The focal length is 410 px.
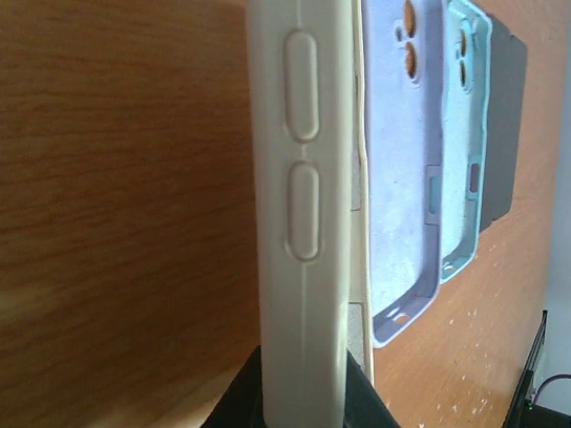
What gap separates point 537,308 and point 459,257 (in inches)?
22.98

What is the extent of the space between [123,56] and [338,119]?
0.182ft

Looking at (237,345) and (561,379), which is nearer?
(237,345)

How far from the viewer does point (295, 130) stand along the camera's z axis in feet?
0.16

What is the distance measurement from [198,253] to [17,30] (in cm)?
5.7

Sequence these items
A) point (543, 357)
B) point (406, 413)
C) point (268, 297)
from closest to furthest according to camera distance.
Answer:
point (268, 297), point (406, 413), point (543, 357)

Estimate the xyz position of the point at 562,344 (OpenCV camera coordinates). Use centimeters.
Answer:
(57.0, 26.9, 82.2)

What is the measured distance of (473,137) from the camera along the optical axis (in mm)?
260

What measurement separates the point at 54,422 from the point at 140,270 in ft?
0.11

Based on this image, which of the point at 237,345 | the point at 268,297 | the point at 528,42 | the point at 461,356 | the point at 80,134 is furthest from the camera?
the point at 528,42

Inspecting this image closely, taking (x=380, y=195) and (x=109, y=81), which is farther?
(x=380, y=195)

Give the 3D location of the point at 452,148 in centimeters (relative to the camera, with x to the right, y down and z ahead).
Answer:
(9.8, -3.8, 23.9)

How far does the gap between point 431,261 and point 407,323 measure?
43 mm

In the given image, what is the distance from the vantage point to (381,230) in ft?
0.57

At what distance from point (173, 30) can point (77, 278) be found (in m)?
0.06

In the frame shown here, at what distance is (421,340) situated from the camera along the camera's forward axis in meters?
0.24

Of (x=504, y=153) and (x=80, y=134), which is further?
(x=504, y=153)

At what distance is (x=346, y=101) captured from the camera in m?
0.05

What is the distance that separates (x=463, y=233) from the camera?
0.27m

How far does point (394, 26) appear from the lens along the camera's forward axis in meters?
0.17

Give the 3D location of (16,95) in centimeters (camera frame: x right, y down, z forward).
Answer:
(-4.5, -2.0, 6.9)

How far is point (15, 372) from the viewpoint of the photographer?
2.84 inches

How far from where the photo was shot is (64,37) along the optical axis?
2.90 inches
